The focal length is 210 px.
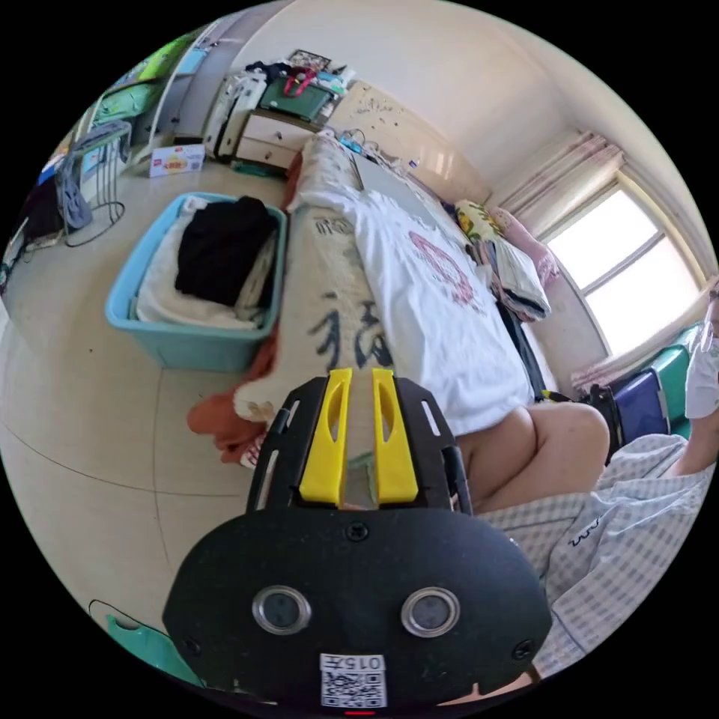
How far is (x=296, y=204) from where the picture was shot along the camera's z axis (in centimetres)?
36.3

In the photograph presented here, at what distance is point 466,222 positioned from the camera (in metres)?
1.414

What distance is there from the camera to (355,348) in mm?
211

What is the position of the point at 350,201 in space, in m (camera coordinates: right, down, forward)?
(-0.028, -0.353, 0.367)

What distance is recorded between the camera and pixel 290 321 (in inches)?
9.47

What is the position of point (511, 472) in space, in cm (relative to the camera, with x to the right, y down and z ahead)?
(29.9, 21.1, 32.8)

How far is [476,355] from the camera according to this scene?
0.334 m

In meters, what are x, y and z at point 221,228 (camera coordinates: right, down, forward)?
(-0.349, -0.342, 0.380)

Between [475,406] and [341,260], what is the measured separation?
0.280m

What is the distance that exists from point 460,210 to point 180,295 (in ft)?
6.989

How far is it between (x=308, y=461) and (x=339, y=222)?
0.393 metres

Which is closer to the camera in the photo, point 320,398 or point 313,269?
point 320,398

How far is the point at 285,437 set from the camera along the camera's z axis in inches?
3.07

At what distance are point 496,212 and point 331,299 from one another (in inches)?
85.48

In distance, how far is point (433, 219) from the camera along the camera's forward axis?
832 millimetres

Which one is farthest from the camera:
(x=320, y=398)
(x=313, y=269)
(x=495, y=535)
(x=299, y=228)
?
(x=299, y=228)

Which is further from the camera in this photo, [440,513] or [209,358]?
[209,358]

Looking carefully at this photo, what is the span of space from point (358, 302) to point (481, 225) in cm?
182.2

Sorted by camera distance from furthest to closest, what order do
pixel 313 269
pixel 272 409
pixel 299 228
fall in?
pixel 299 228 > pixel 313 269 > pixel 272 409

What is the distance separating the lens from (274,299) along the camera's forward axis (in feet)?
1.368

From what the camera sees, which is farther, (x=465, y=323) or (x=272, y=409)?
(x=465, y=323)

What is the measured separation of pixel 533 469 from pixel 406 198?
3.589ft

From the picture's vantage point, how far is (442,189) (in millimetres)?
1702
